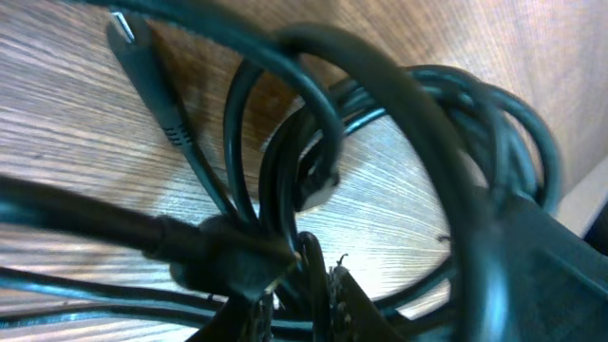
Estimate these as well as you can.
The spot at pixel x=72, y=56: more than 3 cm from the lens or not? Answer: yes
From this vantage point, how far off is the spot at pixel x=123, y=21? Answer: I'd estimate 7.8 cm.
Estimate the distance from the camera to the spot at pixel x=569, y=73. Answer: The depth is 25.8 cm.
